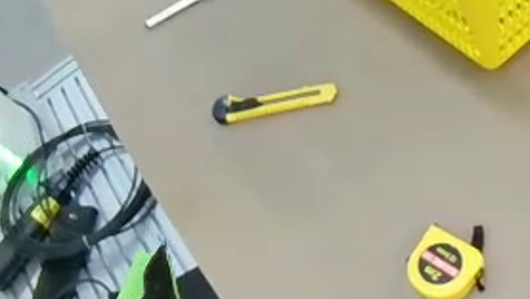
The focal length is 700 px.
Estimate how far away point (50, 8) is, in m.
1.003
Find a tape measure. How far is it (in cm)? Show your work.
Location: (444, 261)
Edges: (408, 264), (483, 264)
Apparent span = 483 - 408 = 75 px
Physical span ≈ 6.4 cm
Distance = focal length × physical span / apparent span = 700 × 6.4 / 75 = 59.7 cm
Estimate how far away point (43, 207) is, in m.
0.907
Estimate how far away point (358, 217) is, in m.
0.651
